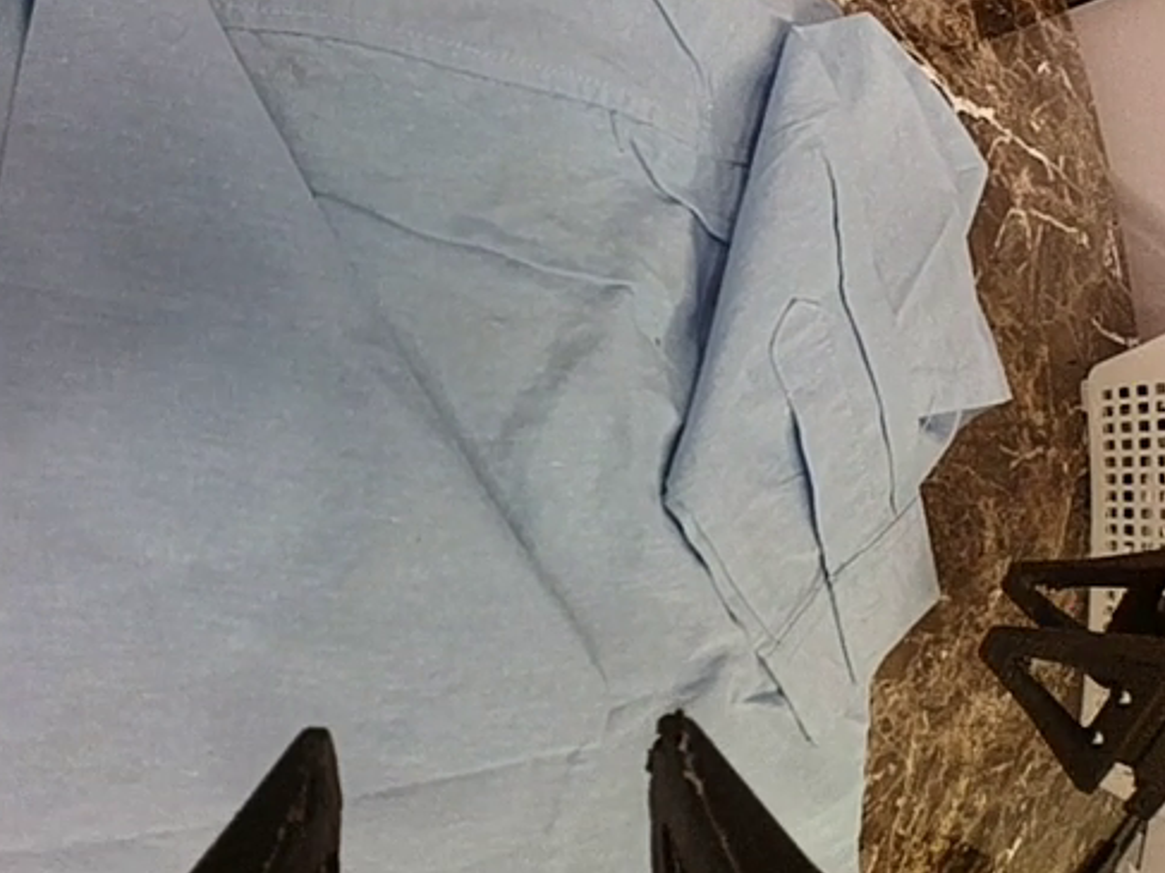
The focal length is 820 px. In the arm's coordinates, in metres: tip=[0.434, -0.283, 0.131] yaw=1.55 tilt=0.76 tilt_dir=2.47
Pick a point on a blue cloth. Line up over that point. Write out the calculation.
Blue cloth: at (369, 288)
Where the gripper would land: (278, 621)
Offset right in the picture ≈ 0.023 m
Offset up in the picture ≈ 0.082 m
Picture right, in the arm's axes = (cos(yaw), sin(yaw)) = (cos(1.55), sin(1.55)) = (0.021, 1.000)
Picture up, in the arm's axes = (-sin(yaw), cos(yaw)) = (-1.000, 0.021)
Move = offset right · picture right + offset up · picture up = 0.023 · (0.021, 1.000) + 0.082 · (-1.000, 0.021) = (-0.082, 0.025) m
Goal = tip + move = (0.434, -0.283) + (-0.082, 0.025) = (0.352, -0.258) m
Distance to move = √((-0.082)² + 0.025²) = 0.086 m
Lined up before moving (within 0.02 m)? 0.086 ≥ 0.02, so no
